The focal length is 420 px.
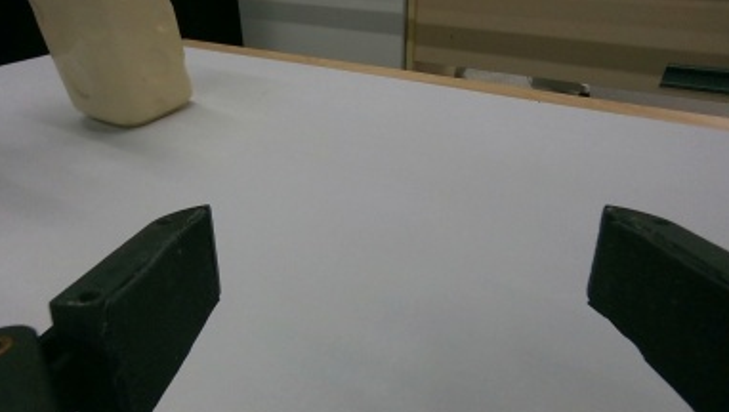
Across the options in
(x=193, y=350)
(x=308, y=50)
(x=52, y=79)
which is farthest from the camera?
(x=308, y=50)

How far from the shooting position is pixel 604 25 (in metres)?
1.19

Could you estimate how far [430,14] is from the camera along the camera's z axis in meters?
1.41

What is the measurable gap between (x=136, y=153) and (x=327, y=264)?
0.20 m

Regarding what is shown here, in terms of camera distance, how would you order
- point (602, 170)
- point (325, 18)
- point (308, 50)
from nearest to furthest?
point (602, 170) → point (325, 18) → point (308, 50)

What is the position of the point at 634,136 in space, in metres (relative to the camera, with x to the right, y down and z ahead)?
(0.214, -0.055, 0.324)

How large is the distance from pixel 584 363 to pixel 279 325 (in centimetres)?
12.4

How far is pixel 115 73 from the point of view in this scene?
1.047 ft

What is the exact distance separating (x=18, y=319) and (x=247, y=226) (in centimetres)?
10.8

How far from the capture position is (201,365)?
163 millimetres

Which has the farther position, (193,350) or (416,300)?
(416,300)

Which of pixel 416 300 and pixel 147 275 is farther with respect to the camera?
pixel 416 300

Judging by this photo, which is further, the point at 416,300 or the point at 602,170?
the point at 602,170

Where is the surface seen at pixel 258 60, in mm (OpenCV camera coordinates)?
(-133, -184, 517)

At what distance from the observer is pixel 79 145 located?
324 millimetres

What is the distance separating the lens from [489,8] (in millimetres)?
1312

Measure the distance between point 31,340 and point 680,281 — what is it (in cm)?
9.9

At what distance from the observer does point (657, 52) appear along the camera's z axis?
1172mm

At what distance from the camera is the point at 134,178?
28.3cm

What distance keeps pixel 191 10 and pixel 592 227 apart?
1.56 metres

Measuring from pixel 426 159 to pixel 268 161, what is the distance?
0.11m

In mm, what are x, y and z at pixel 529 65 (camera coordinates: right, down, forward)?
(549, -467, 1362)

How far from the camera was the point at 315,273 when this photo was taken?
8.07 inches
